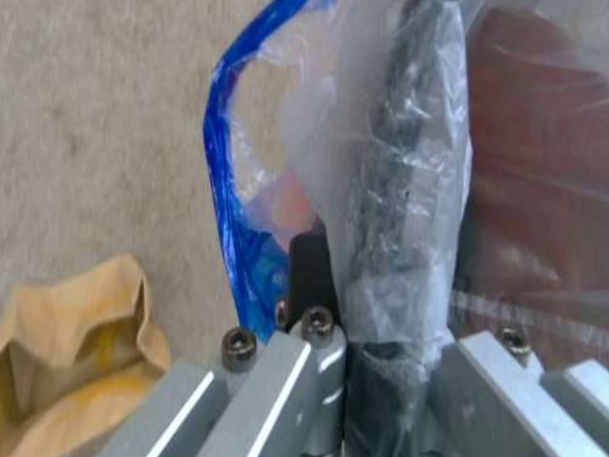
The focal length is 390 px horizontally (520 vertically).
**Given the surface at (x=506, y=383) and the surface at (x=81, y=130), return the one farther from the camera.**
the surface at (x=81, y=130)

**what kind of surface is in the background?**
a plain beige, carpet-like surface

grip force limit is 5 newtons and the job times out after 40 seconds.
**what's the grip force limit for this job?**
the grip force limit is 5 newtons.

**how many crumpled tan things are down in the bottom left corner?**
there's just one.

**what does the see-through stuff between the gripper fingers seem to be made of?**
thin clear plastic

